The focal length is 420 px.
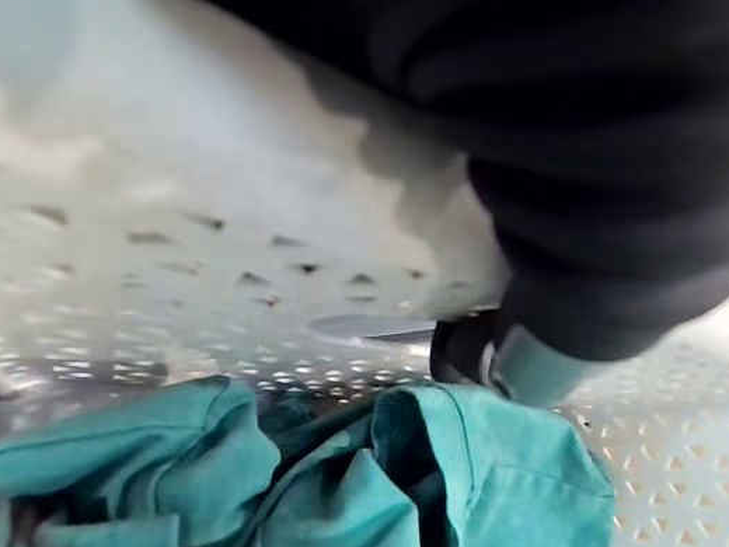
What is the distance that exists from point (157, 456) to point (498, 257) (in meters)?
0.080

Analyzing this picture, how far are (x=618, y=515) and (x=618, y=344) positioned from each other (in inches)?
6.13

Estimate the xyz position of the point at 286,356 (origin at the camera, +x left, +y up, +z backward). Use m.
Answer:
(0.021, -0.023, -0.118)

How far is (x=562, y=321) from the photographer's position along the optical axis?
0.203ft

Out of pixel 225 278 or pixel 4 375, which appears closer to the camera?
pixel 225 278

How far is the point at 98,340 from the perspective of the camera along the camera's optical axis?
3.96 inches

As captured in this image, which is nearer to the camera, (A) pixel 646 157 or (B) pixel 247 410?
(A) pixel 646 157

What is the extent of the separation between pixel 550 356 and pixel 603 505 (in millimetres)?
124

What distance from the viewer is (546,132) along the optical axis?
40 mm

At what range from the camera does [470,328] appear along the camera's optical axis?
8.1 cm

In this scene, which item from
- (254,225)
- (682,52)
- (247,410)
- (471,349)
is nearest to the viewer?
(682,52)

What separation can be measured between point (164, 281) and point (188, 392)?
0.037 metres

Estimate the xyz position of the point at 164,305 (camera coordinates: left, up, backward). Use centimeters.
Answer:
(3.7, -0.6, -8.2)

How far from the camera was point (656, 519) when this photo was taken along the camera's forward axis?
0.160m

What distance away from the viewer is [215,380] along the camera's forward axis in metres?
0.104

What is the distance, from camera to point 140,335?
0.097 m

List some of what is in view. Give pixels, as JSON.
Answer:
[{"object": "teal garment", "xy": [363, 518]}]

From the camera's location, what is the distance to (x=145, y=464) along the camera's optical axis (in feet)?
0.292
